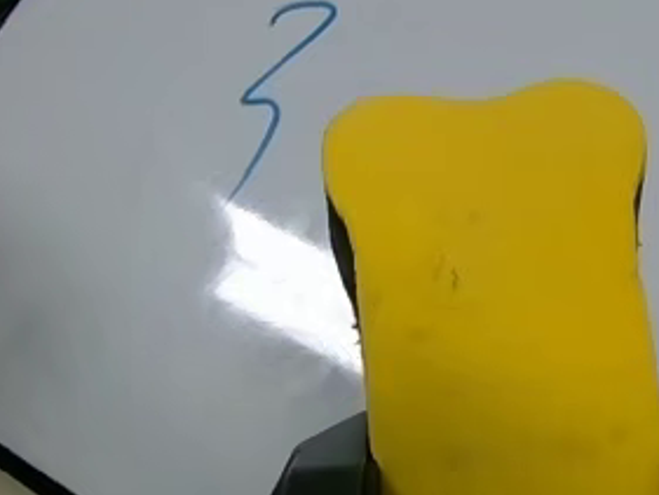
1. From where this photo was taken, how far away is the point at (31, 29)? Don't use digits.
twenty-six centimetres
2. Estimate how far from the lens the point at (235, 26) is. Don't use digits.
twenty-four centimetres
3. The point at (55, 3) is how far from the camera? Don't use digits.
twenty-six centimetres
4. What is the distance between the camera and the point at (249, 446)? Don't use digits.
twenty centimetres
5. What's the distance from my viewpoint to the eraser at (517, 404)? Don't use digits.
eight centimetres
